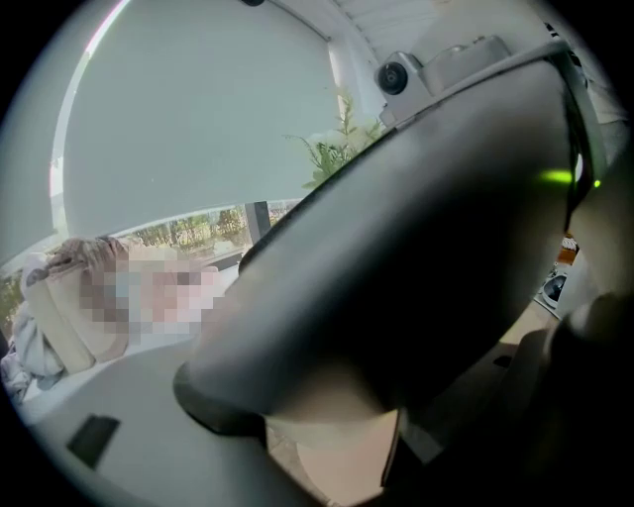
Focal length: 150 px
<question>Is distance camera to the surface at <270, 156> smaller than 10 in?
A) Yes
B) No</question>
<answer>B) No</answer>
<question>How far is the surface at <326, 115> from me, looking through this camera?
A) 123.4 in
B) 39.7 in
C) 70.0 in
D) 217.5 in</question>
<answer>B) 39.7 in</answer>
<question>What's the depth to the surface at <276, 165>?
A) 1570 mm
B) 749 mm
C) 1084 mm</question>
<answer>B) 749 mm</answer>
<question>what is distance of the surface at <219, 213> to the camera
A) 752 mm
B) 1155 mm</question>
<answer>A) 752 mm</answer>
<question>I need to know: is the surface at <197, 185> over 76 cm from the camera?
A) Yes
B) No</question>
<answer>B) No</answer>
